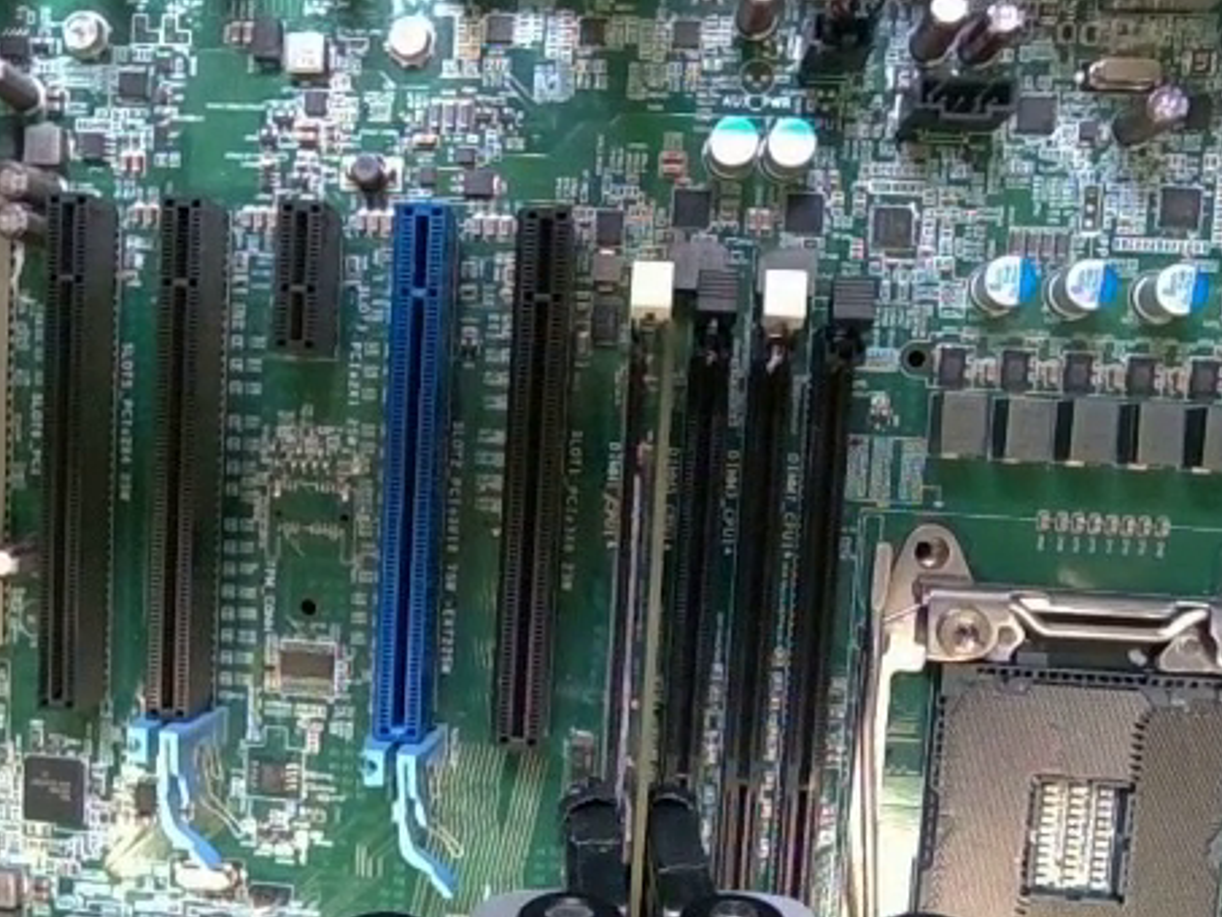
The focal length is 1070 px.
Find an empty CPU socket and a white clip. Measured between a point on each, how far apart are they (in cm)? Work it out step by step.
Empty CPU socket: pixel (1083, 788), depth ≈ 17.8 cm
White clip: pixel (651, 287), depth ≈ 16.4 cm
Offset across the image ≈ 11.0 cm
Depth offset = 17.8 - 16.4 = 1.4 cm
Distance = √(offset across the image² + depth offset²) = √(11.0² + 1.4²) = 11.1 cm
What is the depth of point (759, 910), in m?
0.115
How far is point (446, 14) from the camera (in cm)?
18.2
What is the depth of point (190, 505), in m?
0.185
